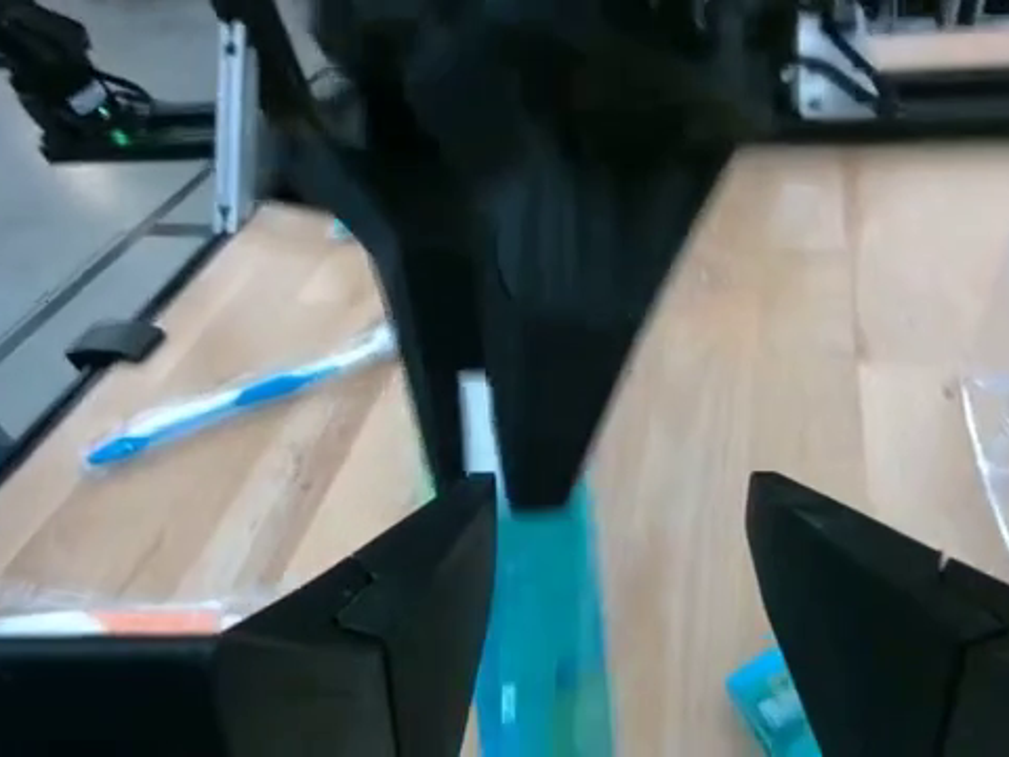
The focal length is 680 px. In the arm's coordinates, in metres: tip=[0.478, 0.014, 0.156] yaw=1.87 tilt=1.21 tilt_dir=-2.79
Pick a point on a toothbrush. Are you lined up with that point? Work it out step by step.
Toothbrush: pixel (158, 427)
Going straight down, the gripper lands: below the picture
Offset right in the picture: about -0.241 m
Offset up in the picture: about 0.179 m
Picture right, in the arm's axes = (cos(yaw), sin(yaw)) = (cos(1.87), sin(1.87)) = (-0.295, 0.956)
Picture up, in the arm's axes = (-sin(yaw), cos(yaw)) = (-0.956, -0.295)
Move = offset right * picture right + offset up * picture up = -0.241 * (-0.295, 0.956) + 0.179 * (-0.956, -0.295) = (-0.100, -0.283) m
Goal = tip + move = (0.478, 0.014) + (-0.100, -0.283) = (0.378, -0.269) m
Length of the move = sqrt((-0.100)^2 + (-0.283)^2) = 0.300 m
Lined up (within 0.02 m)? 0.300 >= 0.02, so no
